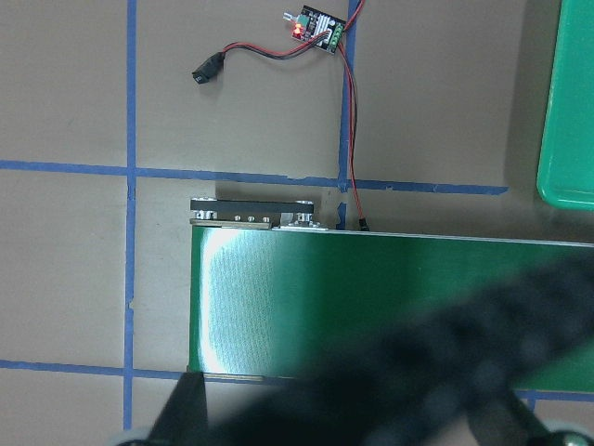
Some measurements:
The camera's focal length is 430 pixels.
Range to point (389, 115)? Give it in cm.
47.6 cm.

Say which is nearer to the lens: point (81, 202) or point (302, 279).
The closer one is point (302, 279).

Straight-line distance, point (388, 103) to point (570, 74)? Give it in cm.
Approximately 20.0 cm.

